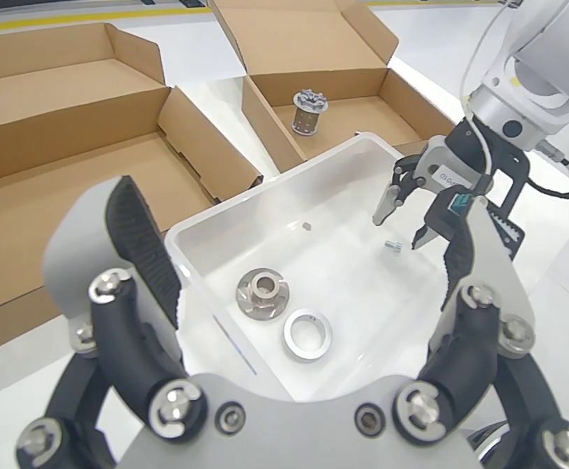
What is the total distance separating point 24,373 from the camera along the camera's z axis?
0.295m

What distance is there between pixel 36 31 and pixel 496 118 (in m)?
0.632

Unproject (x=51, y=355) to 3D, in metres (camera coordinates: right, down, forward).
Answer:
(-0.209, 0.109, 0.307)

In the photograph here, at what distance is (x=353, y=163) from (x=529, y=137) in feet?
0.695

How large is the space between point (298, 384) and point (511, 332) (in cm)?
28.3

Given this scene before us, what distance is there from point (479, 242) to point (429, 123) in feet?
1.796

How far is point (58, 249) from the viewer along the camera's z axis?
87 mm

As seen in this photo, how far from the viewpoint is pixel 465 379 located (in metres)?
0.071

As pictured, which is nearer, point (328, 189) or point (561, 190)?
point (328, 189)

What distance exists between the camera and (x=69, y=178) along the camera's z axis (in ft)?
1.337

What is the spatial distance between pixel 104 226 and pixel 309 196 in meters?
0.350

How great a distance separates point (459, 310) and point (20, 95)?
0.583 metres

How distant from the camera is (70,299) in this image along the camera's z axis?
90mm

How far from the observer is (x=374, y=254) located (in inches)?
17.31

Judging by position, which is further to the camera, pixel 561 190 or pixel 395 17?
pixel 395 17

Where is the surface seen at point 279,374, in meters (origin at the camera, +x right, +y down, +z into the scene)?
(-0.005, 0.134, 0.338)

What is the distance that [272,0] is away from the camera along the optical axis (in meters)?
0.625

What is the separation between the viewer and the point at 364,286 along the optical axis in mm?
411

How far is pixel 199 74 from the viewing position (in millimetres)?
1460

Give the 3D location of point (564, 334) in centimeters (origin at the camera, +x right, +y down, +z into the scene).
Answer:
(91.8, 33.4, 109.3)

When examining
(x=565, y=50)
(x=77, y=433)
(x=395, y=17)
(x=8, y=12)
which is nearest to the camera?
(x=77, y=433)

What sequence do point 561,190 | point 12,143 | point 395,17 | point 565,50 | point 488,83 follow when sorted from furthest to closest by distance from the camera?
point 395,17, point 561,190, point 12,143, point 488,83, point 565,50

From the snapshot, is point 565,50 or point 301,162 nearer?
point 565,50
